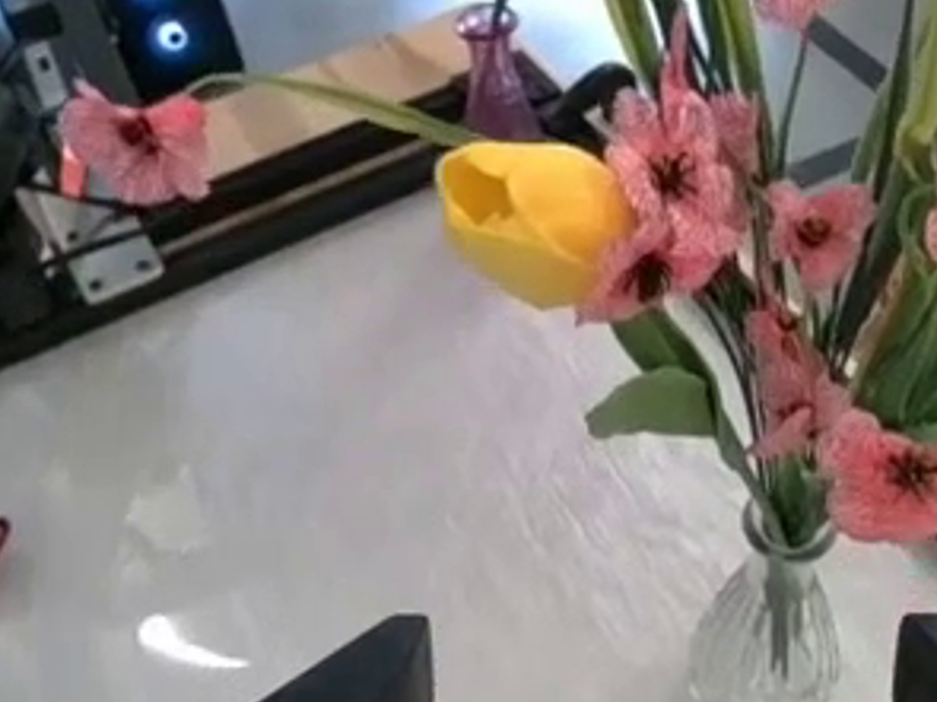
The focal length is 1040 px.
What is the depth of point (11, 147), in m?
0.568
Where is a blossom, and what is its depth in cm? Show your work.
Pixel: (141, 147)
Opposite edges: (65, 144), (204, 144)
Size in pixels = 204 - 65 = 139 px
Real size ≈ 3.5 cm
Depth = focal length * real size / size in pixels = 1040 * 3.5 / 139 = 26.2 cm
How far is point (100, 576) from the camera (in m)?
0.551
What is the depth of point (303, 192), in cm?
70.5
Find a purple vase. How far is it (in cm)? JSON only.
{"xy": [516, 119], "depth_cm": 62.3}
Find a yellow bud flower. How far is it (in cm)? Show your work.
Pixel: (538, 214)
Opposite edges: (447, 156), (601, 256)
Size in pixels = sqrt((601 - 447)^2 + (256 - 156)^2) = 184 px
Real size ≈ 3.5 cm
Depth = focal length * real size / size in pixels = 1040 * 3.5 / 184 = 19.8 cm
